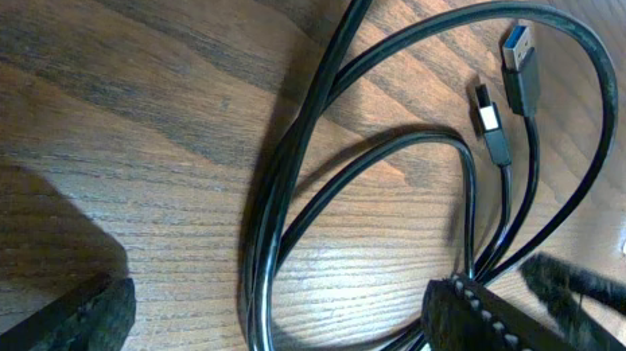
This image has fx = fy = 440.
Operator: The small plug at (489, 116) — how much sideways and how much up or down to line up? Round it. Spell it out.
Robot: Eight centimetres right and one centimetre up
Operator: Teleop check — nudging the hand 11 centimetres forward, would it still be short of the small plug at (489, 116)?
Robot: No
